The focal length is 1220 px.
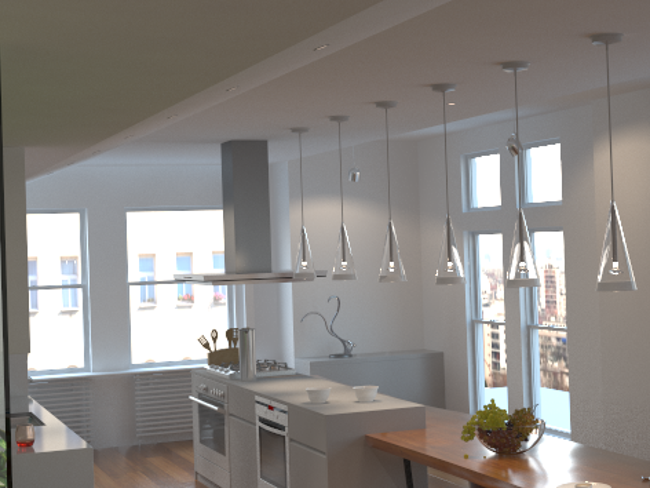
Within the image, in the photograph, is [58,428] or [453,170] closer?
[58,428]

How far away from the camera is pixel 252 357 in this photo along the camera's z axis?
8450mm

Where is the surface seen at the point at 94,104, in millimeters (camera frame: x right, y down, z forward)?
(-801, -487, 4281)

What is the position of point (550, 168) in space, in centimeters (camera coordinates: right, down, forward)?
(177, -59, 950)

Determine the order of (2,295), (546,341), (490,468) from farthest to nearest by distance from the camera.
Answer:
(546,341) > (490,468) > (2,295)

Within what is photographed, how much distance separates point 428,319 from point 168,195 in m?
2.69

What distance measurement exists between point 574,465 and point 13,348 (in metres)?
2.69

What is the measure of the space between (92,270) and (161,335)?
89 centimetres

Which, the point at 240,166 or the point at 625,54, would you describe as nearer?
the point at 625,54

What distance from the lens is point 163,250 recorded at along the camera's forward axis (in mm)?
11441

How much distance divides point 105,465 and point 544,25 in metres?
6.84

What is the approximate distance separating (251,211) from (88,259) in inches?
109

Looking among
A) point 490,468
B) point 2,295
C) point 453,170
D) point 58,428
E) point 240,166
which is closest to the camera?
point 2,295

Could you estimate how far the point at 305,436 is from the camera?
274 inches

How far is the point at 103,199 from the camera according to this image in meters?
11.1

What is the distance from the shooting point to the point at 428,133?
10.7m

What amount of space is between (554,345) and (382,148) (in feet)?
9.43

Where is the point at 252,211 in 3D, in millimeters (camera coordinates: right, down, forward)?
(-519, -234, 8826)

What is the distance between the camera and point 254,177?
8831 millimetres

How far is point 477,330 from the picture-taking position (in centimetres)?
1075

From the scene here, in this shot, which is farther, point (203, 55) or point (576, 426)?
point (576, 426)

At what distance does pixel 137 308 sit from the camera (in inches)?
445

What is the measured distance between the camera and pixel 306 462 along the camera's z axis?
6.96 m
